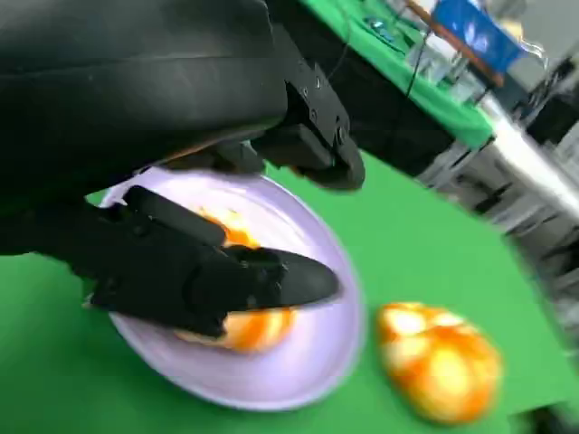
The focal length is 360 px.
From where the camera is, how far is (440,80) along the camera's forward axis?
837mm

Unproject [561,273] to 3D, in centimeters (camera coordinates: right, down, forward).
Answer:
(191.7, 39.8, 253.0)

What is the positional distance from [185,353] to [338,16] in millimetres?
737

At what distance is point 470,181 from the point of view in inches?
111.11

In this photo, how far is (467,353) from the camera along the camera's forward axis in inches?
10.82

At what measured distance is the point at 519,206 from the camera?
1123 mm

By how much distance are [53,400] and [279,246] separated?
0.18m

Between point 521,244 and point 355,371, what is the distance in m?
2.95

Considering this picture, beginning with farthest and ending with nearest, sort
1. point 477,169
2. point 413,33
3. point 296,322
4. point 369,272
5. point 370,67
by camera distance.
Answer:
1. point 477,169
2. point 413,33
3. point 370,67
4. point 369,272
5. point 296,322

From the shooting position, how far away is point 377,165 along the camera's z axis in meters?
0.56

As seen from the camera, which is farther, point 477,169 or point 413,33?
point 477,169

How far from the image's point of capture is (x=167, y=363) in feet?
0.62

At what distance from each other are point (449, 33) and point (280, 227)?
785 mm

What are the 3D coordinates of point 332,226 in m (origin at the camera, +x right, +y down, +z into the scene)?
(0.040, 0.008, 0.373)

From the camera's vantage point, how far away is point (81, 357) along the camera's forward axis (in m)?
0.18

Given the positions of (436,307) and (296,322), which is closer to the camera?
(296,322)

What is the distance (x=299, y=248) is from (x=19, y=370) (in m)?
0.21

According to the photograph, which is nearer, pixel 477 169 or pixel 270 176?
pixel 270 176

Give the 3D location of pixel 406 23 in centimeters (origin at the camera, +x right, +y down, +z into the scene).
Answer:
(38.8, -67.7, 122.3)

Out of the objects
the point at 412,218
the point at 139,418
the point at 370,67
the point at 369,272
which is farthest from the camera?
the point at 370,67

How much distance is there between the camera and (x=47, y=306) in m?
0.18

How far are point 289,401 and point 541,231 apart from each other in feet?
10.06

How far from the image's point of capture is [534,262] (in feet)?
8.43
